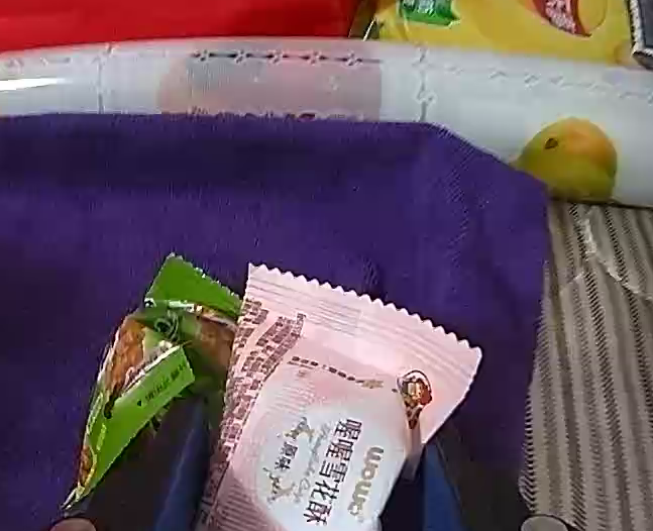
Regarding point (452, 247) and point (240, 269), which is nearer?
point (452, 247)

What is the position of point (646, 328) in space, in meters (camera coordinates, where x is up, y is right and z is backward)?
(-0.024, 0.120, -0.211)

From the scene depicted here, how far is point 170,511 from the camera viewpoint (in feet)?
0.28

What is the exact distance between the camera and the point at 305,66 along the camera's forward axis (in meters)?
0.22

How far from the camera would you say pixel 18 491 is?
159 mm

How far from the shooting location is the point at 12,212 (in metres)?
0.23

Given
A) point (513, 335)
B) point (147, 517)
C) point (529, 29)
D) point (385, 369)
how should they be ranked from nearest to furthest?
1. point (147, 517)
2. point (385, 369)
3. point (513, 335)
4. point (529, 29)

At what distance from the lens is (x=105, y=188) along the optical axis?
229mm

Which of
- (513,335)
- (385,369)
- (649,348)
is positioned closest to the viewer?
(385,369)

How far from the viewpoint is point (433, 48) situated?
0.23m

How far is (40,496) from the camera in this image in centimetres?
15.9

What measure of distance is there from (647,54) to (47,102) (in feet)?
0.90

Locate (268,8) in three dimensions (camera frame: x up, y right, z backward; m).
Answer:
(0.108, -0.024, -0.244)

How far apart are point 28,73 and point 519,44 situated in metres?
0.22

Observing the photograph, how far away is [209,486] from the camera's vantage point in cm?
10.5

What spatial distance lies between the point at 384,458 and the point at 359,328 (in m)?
0.03

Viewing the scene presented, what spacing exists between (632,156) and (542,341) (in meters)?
0.09

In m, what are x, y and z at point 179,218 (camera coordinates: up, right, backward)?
(0.017, -0.054, -0.224)

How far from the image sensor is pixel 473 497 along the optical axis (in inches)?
3.51

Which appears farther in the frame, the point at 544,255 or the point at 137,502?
the point at 544,255

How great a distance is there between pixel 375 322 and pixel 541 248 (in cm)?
10.8

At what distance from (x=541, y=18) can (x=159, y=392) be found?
0.25 metres

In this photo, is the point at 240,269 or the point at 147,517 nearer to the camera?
the point at 147,517
